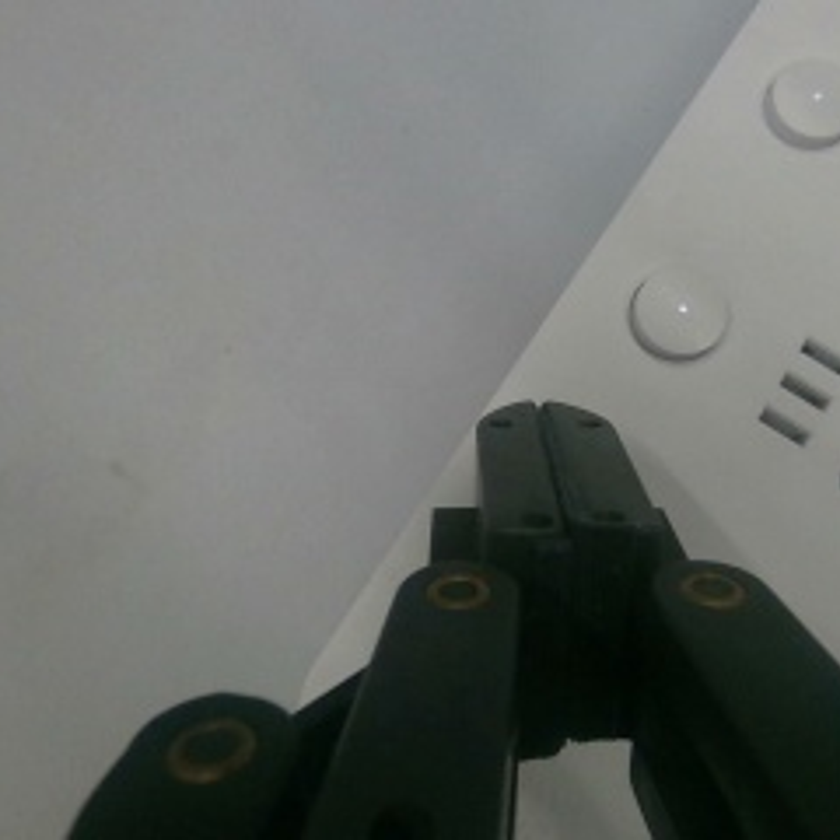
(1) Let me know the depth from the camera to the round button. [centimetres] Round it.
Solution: The z-distance from the camera to the round button is 11 cm.
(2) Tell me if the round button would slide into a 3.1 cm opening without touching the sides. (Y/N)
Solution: Y
